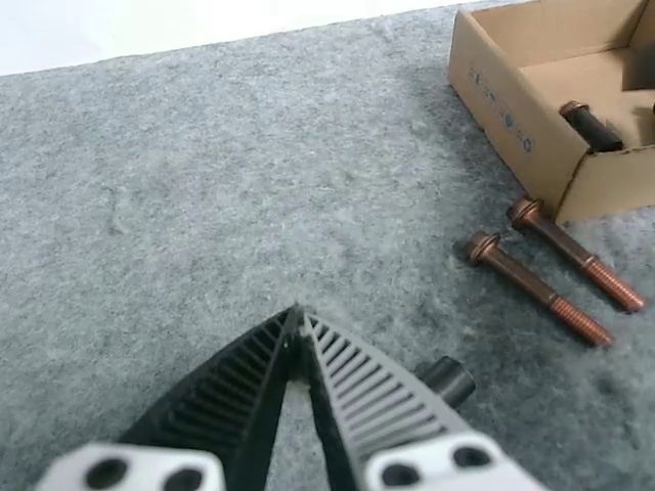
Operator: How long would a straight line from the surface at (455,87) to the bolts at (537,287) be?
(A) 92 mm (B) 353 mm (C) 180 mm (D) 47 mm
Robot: (C)
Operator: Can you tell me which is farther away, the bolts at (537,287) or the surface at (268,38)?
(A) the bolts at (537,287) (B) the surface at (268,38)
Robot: (B)
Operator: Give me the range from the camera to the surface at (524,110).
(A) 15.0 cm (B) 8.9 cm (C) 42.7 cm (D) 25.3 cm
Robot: (D)
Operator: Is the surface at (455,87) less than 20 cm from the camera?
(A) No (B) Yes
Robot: (A)
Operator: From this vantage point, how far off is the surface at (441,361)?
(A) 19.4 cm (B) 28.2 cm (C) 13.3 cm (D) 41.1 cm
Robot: (A)
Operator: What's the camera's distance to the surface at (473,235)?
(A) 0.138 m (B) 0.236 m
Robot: (B)
